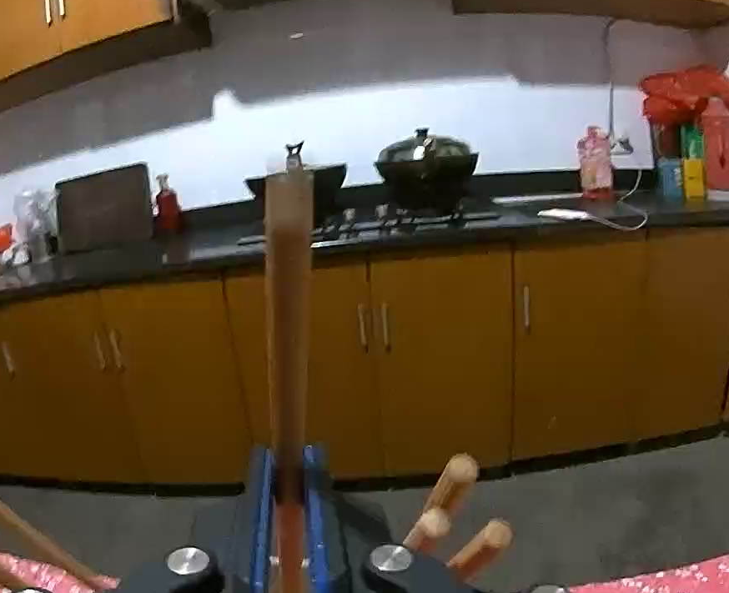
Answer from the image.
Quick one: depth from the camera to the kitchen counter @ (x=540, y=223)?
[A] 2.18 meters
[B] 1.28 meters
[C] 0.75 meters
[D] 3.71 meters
B
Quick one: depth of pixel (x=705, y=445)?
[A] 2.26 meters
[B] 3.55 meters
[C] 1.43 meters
C
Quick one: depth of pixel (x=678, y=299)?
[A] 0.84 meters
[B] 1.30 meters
B
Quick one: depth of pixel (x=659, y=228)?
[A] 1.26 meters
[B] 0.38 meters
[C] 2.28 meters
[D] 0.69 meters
A
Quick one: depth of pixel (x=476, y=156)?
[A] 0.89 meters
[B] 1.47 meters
B
